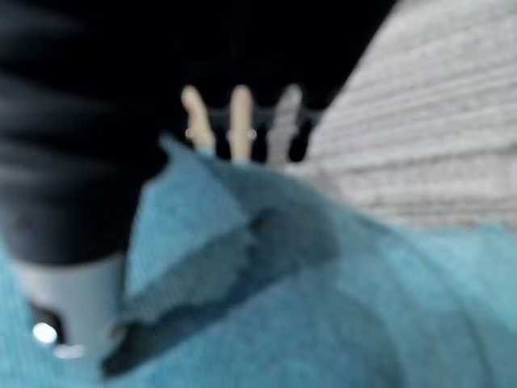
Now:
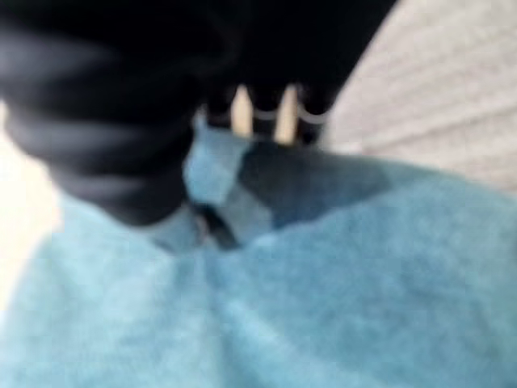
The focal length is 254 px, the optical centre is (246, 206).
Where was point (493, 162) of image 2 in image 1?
[447, 208]
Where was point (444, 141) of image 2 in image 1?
[401, 177]
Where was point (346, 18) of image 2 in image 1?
on the gripper
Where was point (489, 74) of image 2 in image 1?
[458, 112]
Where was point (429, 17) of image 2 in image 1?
[406, 41]
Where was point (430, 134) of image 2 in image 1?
[388, 167]
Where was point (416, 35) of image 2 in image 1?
[390, 59]
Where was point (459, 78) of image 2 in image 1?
[426, 111]
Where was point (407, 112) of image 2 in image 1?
[369, 139]
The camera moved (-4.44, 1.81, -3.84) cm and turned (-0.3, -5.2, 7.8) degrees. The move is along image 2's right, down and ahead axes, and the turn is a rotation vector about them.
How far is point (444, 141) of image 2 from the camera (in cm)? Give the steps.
Match in image 1: (401, 177)
Lens distortion: small
Corrected for the turn = (401, 177) rotated by (0.3, 5.2, -7.8) degrees = (429, 150)
Disparity in x = 429 - 444 = -15 px
Pixels from centre = 429 - 246 = 183 px
Depth = (focal length * move right - pixels from centre * move ahead) / disparity = (254 * (-4.44) - 183 * (-3.84)) / (-15) = (-1127.76 - (-702.72)) / (-15) = -425.04 / (-15) = 28.3 cm
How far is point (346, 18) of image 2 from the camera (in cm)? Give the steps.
Match in image 1: it moves with the camera, so can't triangulate
Estimated depth ~ 6.5 cm
